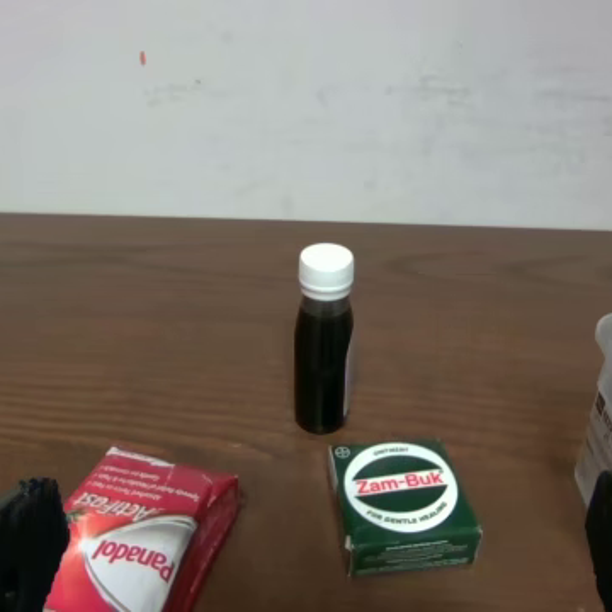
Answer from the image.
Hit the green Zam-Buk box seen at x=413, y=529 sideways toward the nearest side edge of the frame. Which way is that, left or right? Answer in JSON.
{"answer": "right"}
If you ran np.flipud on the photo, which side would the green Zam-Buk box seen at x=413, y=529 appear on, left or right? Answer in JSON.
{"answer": "right"}
